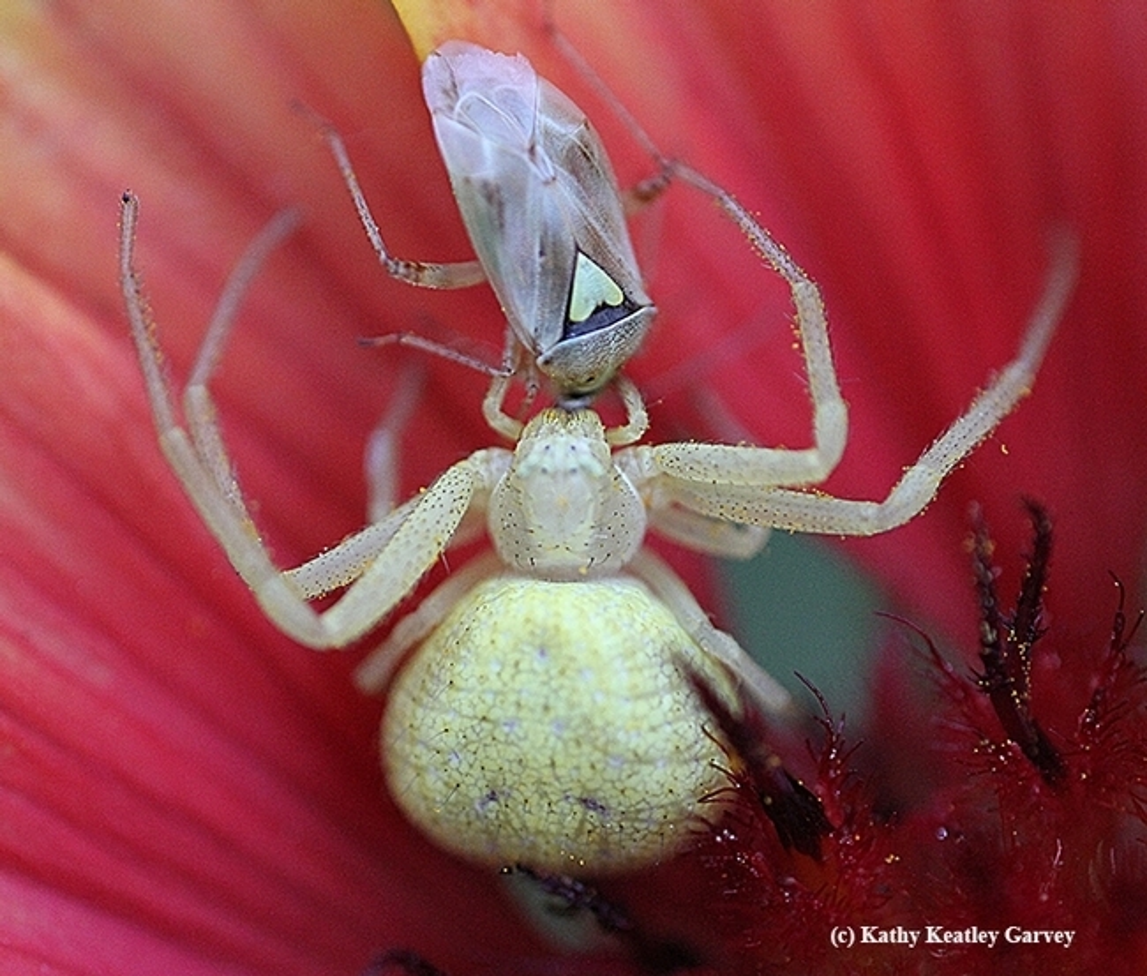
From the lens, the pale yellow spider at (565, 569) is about 4 centimeters away.
